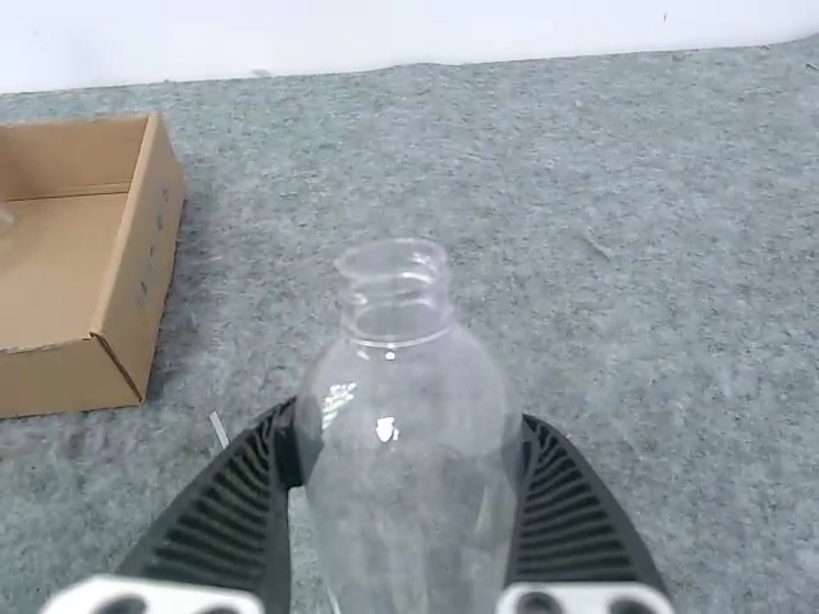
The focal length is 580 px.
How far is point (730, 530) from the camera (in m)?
0.234
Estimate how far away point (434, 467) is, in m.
0.112
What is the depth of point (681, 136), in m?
0.426
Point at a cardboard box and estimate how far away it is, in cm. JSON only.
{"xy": [92, 188], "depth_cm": 35.4}
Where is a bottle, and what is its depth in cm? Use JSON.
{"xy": [407, 429], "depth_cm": 11.1}
